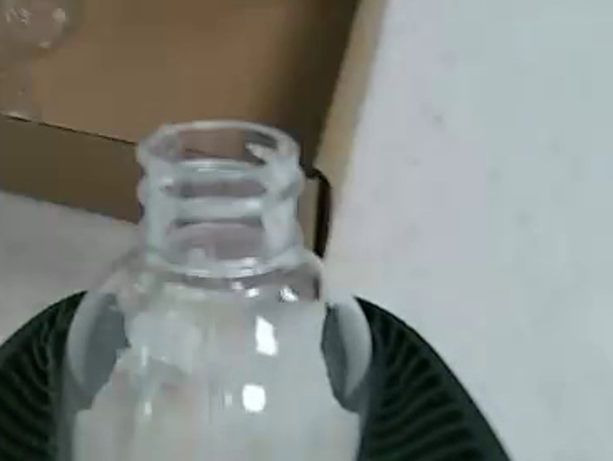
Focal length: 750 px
**Not the pixel distance, the real one: how far is the cardboard box @ (2, 142) from the surface at (592, 74) (centimeters)? Just the number.**
20.1

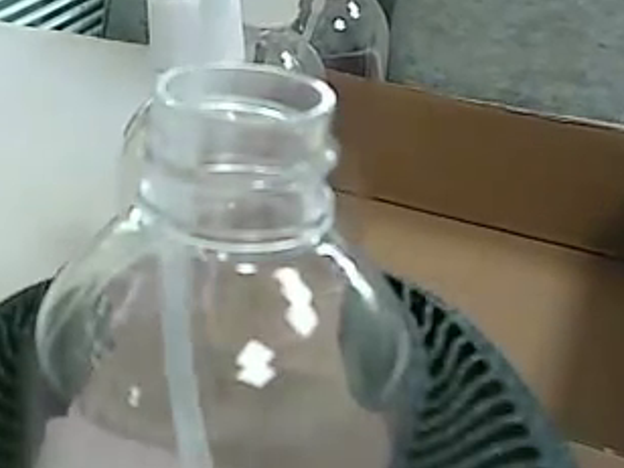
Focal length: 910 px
**Not the pixel distance, the real one: how far is the surface at (223, 329) from the bottle @ (227, 424) (centimeters)? Just the number.**
0.9

